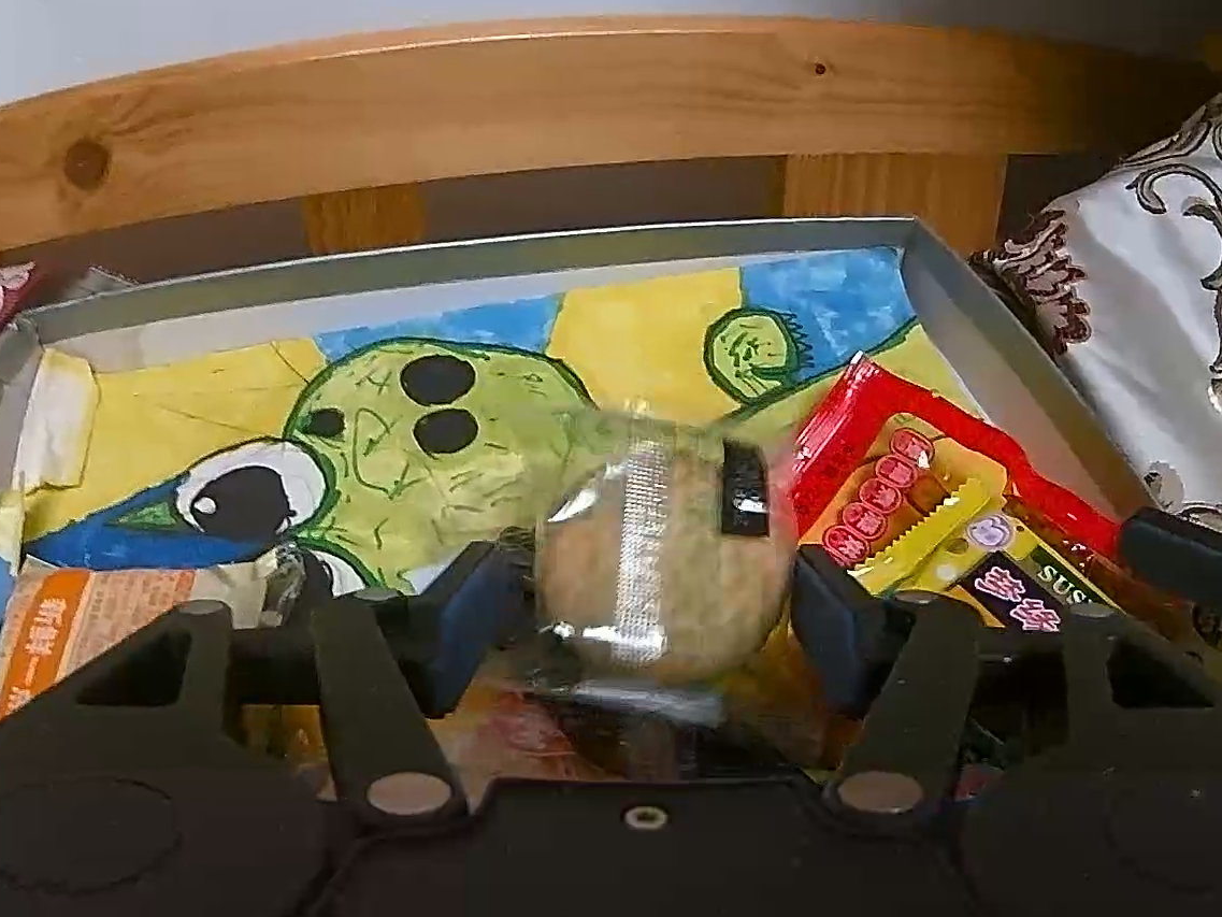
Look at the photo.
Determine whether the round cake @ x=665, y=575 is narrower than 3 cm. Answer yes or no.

No

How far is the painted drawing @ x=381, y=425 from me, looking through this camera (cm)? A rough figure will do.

25 cm

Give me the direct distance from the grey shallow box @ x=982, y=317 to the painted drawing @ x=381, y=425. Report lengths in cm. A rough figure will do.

21 cm

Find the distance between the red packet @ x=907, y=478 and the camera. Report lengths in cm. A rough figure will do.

22 cm

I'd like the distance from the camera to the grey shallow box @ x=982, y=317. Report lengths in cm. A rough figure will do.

27 cm

